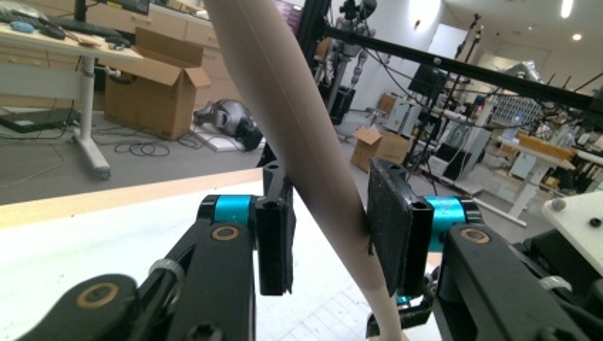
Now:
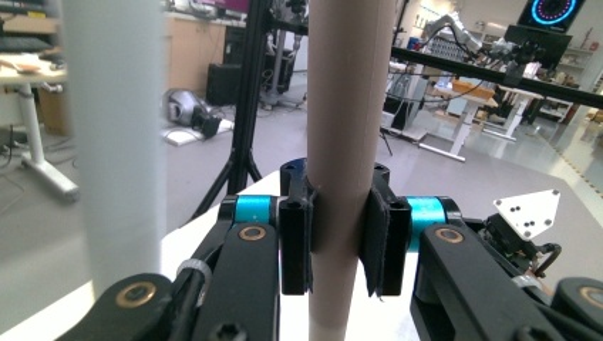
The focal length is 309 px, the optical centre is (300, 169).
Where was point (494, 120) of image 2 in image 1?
[567, 190]
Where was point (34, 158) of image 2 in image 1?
[82, 134]
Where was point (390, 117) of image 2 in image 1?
[443, 164]
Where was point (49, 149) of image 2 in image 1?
[100, 132]
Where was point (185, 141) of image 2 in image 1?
[224, 148]
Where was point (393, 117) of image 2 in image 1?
[446, 165]
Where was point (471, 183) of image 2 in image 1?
hidden
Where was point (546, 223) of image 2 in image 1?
out of view
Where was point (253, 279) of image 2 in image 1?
on the gripper
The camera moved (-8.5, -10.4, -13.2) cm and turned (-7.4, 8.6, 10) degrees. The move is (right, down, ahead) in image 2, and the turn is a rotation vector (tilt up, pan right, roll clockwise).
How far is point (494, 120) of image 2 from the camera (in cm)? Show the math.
Match in image 1: (567, 190)
Lens distortion: small
Without the rotation = (567, 190) rotated by (7.4, -8.6, -10) degrees = (493, 112)
Shift in y = 112 − 120 = -8 px, too small to triangulate
Depth by eye ≈ 524.0 cm
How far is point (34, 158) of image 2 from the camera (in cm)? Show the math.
Match in image 1: (82, 134)
Lens distortion: small
Without the rotation = (82, 134) rotated by (7.4, -8.6, -10) degrees = (-8, 135)
Shift in x = -8 − 34 = -42 px
Pixels from centre = -8 − 300 = -308 px
Depth = (focal length × move right − pixels from centre × move ahead) / shift = (309 × (-8.5) − (-308) × (-13.2)) / (-42) = (-2626.5 − 4065.6) / (-42) = -6692.1 / (-42) = 159.3 cm
